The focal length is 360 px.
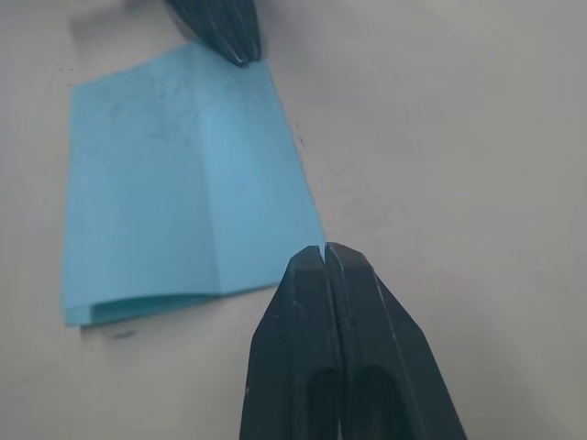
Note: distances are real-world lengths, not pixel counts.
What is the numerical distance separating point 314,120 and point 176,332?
0.275ft

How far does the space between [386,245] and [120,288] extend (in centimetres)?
7.6

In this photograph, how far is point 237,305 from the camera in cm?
9.9

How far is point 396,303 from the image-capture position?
72 millimetres

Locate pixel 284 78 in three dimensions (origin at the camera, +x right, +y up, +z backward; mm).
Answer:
(-3, 55, -142)

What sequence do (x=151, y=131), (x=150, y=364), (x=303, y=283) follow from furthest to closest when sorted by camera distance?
(x=151, y=131), (x=150, y=364), (x=303, y=283)

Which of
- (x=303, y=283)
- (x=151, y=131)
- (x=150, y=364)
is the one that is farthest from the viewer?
(x=151, y=131)

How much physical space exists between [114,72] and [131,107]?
0.02 meters

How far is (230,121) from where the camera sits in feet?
0.43

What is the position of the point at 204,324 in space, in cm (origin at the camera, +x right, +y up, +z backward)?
(-2.4, -2.9, -9.8)

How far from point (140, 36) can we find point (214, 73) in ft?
0.15

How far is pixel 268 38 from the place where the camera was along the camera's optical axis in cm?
15.3

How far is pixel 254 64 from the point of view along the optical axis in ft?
0.48

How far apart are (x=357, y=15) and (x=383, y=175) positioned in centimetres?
8.8

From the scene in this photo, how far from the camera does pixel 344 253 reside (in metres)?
0.08

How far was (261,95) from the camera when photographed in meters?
0.14

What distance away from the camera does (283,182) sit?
0.389ft

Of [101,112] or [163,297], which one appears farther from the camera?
[101,112]

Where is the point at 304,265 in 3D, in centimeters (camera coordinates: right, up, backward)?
(0.2, -1.0, -7.8)

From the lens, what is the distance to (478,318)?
0.293ft

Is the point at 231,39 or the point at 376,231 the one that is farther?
the point at 231,39

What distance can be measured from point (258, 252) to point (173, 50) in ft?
0.34

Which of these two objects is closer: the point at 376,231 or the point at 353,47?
the point at 376,231
